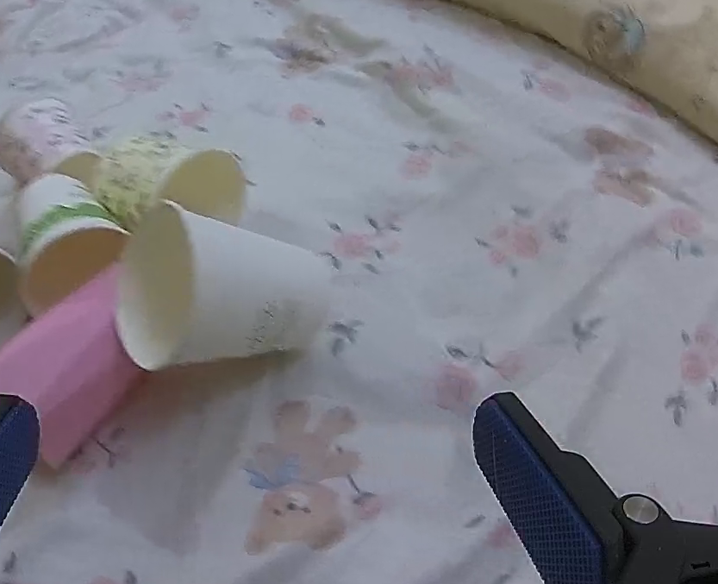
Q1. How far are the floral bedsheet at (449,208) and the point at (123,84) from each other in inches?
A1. 11.8 inches

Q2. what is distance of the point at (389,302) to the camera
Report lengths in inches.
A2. 11.2 inches

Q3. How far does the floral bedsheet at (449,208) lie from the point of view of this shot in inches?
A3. 12.2 inches

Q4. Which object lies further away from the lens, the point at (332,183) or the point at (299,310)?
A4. The point at (332,183)

